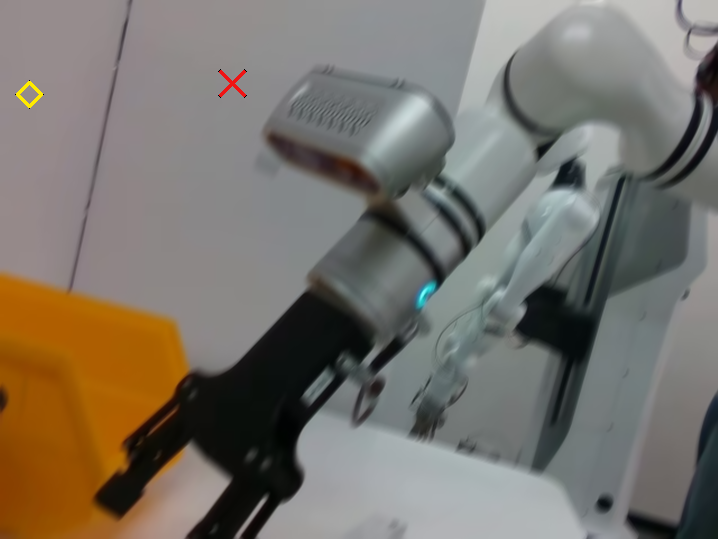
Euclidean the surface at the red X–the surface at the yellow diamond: 22 cm.
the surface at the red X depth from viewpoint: 80 cm.
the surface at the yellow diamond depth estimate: 67 cm.
